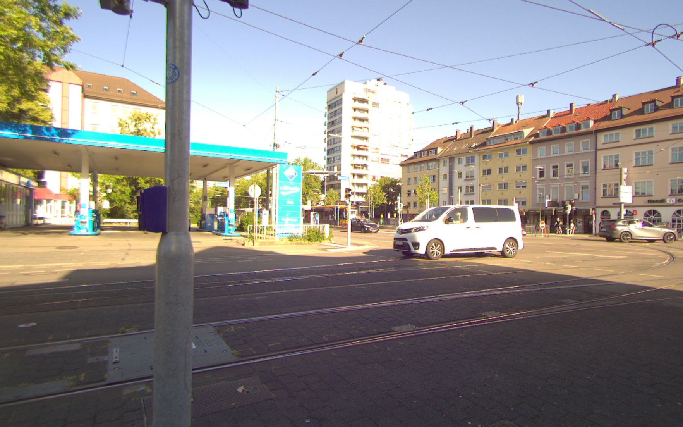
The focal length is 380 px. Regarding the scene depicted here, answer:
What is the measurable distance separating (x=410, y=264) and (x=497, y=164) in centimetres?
6452

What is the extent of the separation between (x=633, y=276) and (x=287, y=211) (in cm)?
1457

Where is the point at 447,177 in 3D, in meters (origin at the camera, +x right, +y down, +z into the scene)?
(21.84, -7.14, 79.06)

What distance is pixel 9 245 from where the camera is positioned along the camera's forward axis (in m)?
14.5

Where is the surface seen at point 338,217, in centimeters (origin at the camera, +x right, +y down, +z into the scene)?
(-42, 66, 5635)

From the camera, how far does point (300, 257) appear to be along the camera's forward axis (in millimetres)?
12584

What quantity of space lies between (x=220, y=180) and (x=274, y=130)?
12774mm

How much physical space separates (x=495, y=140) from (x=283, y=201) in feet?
197

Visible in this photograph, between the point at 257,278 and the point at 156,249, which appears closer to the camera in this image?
the point at 257,278

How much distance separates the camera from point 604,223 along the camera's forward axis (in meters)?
27.6

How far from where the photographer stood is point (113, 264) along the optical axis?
10634 mm

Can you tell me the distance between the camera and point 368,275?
8571 millimetres

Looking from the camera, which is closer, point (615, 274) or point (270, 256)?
point (615, 274)

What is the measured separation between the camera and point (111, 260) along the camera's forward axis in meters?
12.1

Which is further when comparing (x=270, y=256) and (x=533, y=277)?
(x=270, y=256)

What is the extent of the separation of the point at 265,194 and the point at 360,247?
60.7ft

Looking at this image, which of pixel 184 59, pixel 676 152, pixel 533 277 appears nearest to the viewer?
pixel 184 59

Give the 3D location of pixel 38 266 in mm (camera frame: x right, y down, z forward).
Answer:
(-8171, 1384, 10255)

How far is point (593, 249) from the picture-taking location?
16.5 m

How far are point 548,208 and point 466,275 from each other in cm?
5836

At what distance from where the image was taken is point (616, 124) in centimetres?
5236

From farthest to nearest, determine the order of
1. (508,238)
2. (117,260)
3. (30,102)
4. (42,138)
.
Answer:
(30,102), (42,138), (508,238), (117,260)

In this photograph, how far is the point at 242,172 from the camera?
31643 mm
